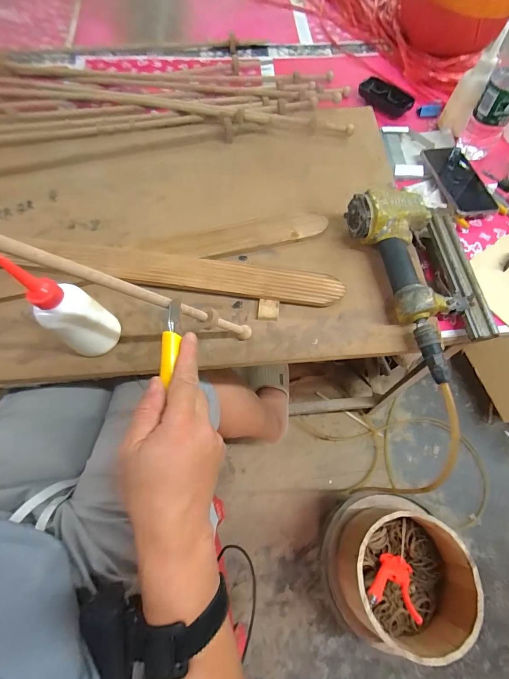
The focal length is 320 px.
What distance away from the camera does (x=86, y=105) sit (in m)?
0.610

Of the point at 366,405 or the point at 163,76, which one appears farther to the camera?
the point at 366,405

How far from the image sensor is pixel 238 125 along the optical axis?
1.902ft

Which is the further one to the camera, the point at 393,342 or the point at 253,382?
the point at 253,382

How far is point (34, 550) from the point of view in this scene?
1.113 feet

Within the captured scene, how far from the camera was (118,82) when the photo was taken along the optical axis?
642 millimetres

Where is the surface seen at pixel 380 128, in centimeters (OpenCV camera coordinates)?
(24.1, -39.2, 58.6)

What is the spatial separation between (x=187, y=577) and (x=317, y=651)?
0.787 meters

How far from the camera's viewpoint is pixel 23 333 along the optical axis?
45.2cm

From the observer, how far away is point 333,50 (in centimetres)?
70.9

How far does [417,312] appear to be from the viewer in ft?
1.288

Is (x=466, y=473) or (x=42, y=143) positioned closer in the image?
(x=42, y=143)

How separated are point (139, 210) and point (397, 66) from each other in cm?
64.2

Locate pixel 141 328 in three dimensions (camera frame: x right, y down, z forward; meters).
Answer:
(-0.149, -0.014, 0.450)

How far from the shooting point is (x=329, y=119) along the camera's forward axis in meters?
0.592

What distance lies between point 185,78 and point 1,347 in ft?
1.977

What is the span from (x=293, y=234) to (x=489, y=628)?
41.45 inches

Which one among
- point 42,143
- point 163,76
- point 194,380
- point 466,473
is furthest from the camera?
point 466,473

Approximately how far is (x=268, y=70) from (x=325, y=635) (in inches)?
51.85

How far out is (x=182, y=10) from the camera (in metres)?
0.814

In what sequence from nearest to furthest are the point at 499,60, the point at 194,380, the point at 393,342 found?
the point at 194,380
the point at 393,342
the point at 499,60

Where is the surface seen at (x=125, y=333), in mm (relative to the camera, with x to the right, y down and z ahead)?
(-169, -7, 451)

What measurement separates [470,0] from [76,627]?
3.566ft
